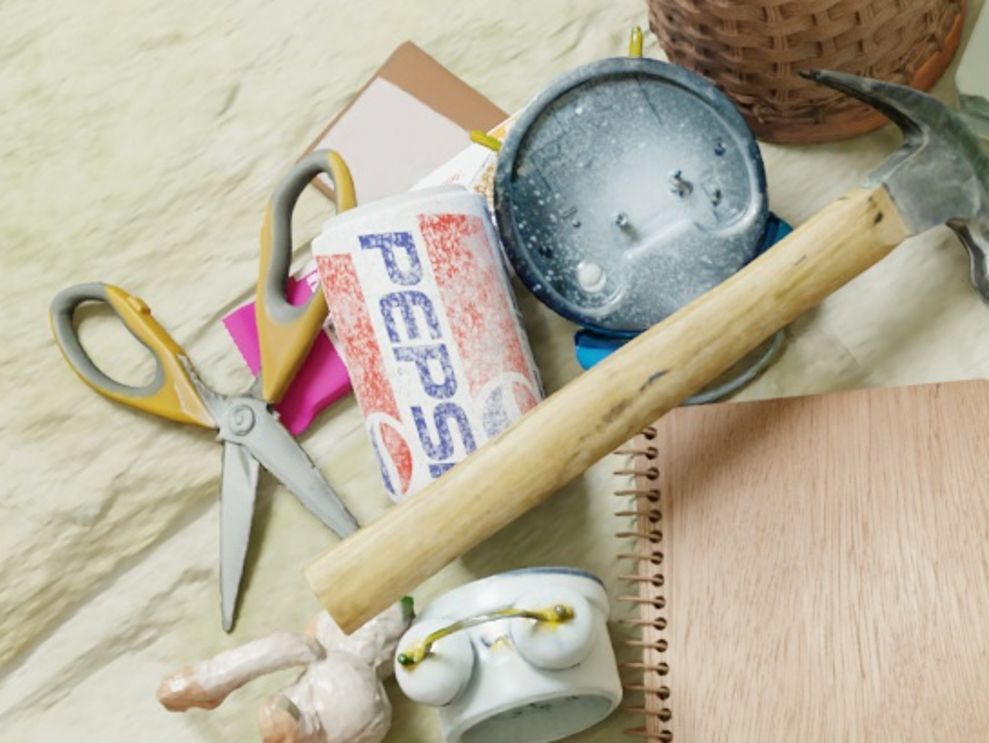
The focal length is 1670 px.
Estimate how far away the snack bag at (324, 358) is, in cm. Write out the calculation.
Edges: (235, 347), (492, 162)
Real span ≈ 14.7 cm
Apparent span = √((492 - 235)² + (347 - 162)²) = 317 px
Distance = focal length · real span / apparent span = 1670 · 14.7 / 317 = 77.4 cm
